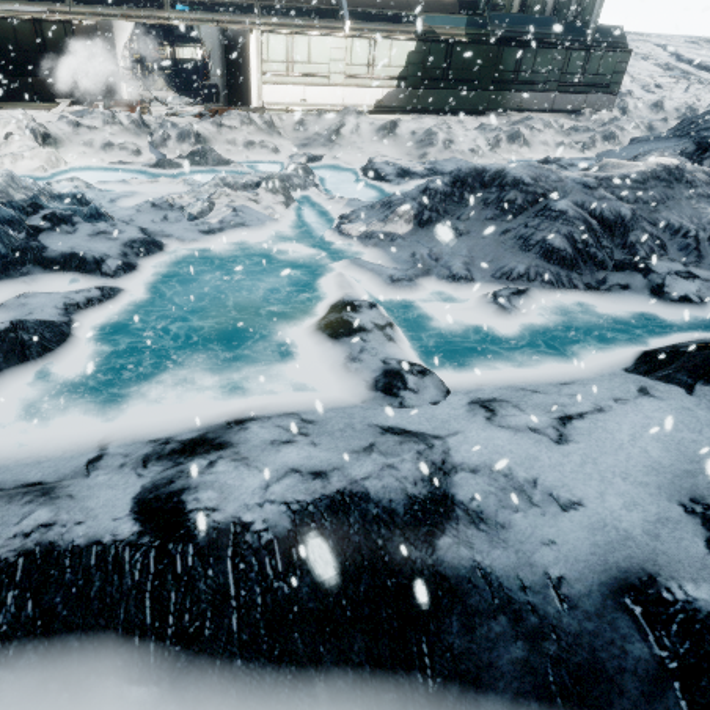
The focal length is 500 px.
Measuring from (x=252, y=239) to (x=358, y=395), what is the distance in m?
6.29

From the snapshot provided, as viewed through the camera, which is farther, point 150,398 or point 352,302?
point 352,302

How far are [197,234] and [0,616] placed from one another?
890cm

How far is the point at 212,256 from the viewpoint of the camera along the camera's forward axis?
10.4 metres

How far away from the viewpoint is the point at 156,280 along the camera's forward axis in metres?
9.17

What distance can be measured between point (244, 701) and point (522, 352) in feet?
20.8

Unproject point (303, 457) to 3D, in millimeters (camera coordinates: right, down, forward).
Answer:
(-483, 965, 4554)

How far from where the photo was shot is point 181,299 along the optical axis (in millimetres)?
8885

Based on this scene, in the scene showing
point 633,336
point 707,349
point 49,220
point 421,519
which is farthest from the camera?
point 49,220

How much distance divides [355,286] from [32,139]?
45.0ft

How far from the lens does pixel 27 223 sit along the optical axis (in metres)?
9.24

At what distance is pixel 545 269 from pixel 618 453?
546 centimetres

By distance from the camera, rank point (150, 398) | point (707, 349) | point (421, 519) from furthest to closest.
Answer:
point (707, 349) → point (150, 398) → point (421, 519)

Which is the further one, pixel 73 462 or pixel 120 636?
pixel 73 462

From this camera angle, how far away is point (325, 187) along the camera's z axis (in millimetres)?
16435

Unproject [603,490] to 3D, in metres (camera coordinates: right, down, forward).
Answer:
(2.22, 1.24, 4.59)

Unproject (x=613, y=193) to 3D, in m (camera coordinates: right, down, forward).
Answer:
(5.56, -3.41, 11.93)

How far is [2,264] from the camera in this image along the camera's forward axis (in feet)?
27.4

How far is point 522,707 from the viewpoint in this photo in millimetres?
3115

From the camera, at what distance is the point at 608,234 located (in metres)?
10.6

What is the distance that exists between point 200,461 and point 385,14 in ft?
98.3

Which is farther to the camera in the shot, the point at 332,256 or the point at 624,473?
the point at 332,256

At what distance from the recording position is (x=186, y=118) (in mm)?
21060
